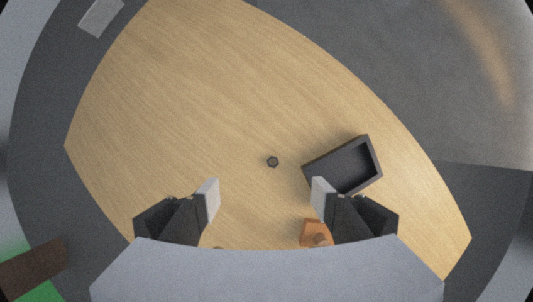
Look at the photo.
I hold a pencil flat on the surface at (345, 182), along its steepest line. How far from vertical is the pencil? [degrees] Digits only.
90
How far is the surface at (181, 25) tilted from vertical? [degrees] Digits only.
90
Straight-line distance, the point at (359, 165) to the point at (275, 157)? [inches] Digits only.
5.1
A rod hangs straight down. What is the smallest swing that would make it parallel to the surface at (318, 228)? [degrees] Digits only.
90
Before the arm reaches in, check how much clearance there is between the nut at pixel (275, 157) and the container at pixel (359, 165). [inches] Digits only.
1.2
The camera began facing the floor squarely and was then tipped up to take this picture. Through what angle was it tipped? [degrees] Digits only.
2
